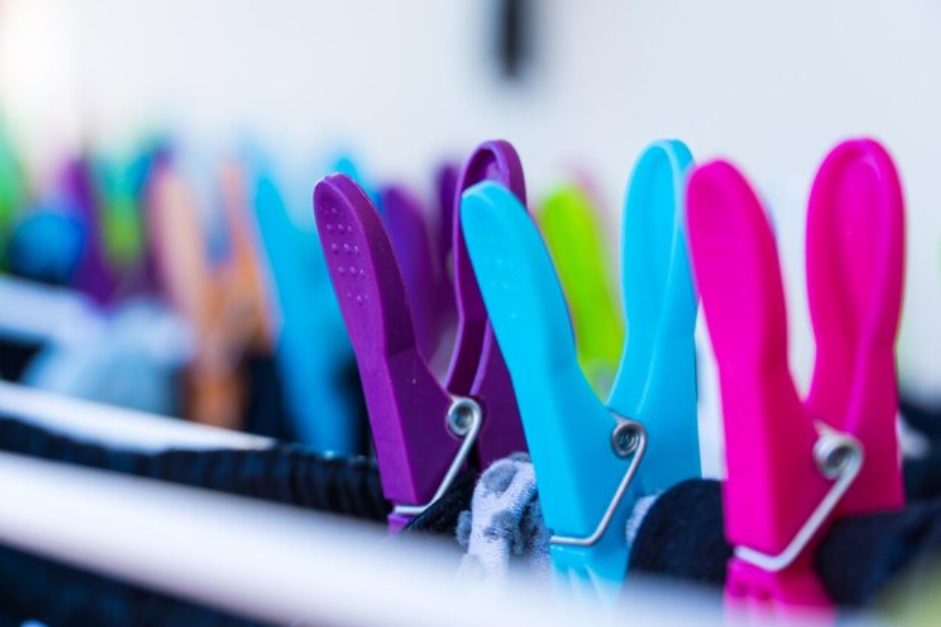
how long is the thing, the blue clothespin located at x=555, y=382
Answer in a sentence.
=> End to end, the blue clothespin located at x=555, y=382 spans about 6.6 centimetres.
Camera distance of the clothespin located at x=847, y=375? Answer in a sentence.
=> The clothespin located at x=847, y=375 lies at roughly 26.3 centimetres from the camera.
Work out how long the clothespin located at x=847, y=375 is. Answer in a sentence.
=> Tip to tip, the clothespin located at x=847, y=375 measures about 6.5 centimetres.
